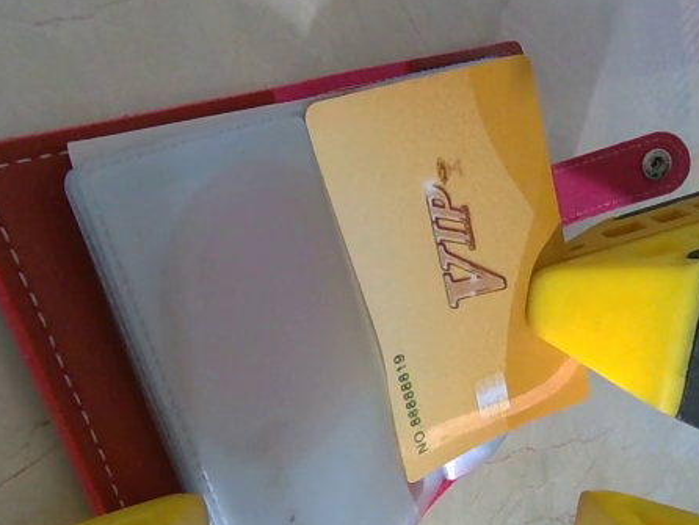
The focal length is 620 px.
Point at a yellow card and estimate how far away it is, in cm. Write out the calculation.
Position in the image: (428, 259)
Edges: (414, 78), (506, 430)
Size in the image = √((506 − 414)² + (430 − 78)²) = 364 px
True size ≈ 8.5 cm
Depth = focal length × true size ÷ size in the image = 620 × 8.5 ÷ 364 = 14.5 cm
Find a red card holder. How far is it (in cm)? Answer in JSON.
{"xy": [28, 293], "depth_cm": 8.2}
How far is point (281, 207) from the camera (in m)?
0.108
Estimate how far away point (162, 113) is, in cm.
10.1
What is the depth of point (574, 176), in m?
0.180
